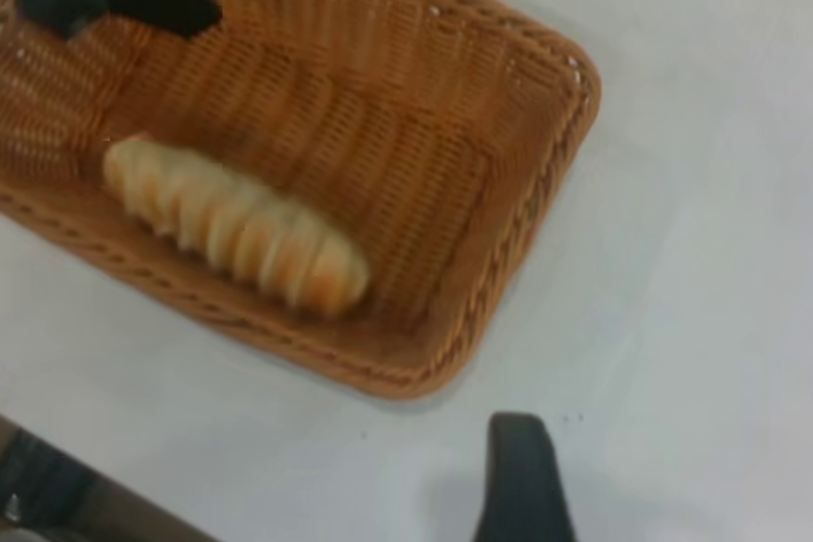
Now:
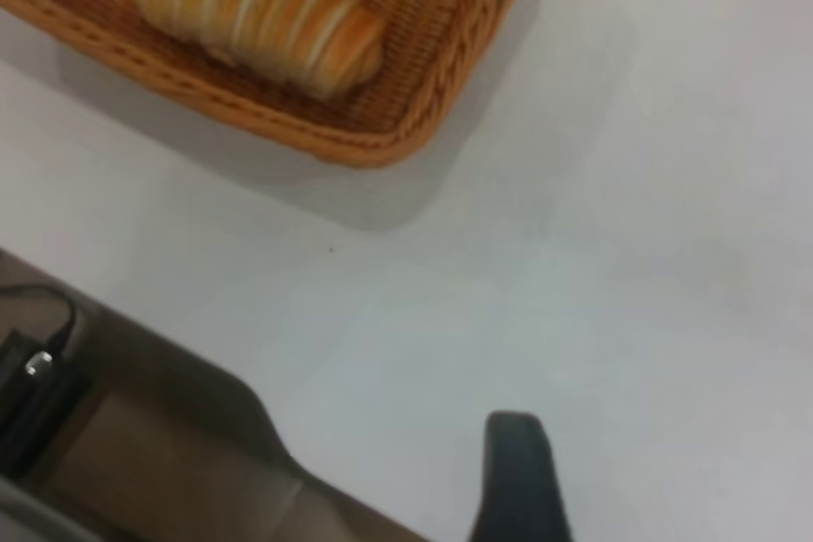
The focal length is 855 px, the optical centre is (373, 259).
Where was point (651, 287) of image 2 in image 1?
[695, 475]
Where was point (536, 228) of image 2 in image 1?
[574, 410]
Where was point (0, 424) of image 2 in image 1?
[46, 467]
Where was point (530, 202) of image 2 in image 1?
[568, 380]
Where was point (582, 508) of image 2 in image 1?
out of view
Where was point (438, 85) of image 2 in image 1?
[469, 311]
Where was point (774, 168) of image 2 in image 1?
out of view
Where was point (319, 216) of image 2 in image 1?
[350, 398]
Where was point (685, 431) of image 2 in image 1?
out of view
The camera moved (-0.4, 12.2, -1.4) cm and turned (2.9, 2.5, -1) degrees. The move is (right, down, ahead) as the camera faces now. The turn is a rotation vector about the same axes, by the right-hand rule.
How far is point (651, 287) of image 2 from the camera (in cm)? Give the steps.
In image 1: (695, 475)
Lens distortion: small
Corrected for the turn = (695, 475) rotated by (-2.9, -2.5, 1) degrees = (653, 523)
Parallax in y = 523 - 287 = 236 px
Pixels from centre = 523 - 259 = 264 px
Depth = (focal length · move down - pixels from centre · move ahead) / parallax = (855 · 12.2 - 264 · (-1.4)) / 236 = (10431 - (-369.6)) / 236 = 10800.6 / 236 = 45.8 cm
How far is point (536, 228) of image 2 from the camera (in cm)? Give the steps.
In image 1: (574, 410)
Lens distortion: small
Corrected for the turn = (574, 410) rotated by (-2.9, -2.5, 1) degrees = (534, 457)
Parallax in y = 457 - 228 = 229 px
Pixels from centre = 457 - 259 = 198 px
Depth = (focal length · move down - pixels from centre · move ahead) / parallax = (855 · 12.2 - 198 · (-1.4)) / 229 = (10431 - (-277.2)) / 229 = 10708.2 / 229 = 46.8 cm
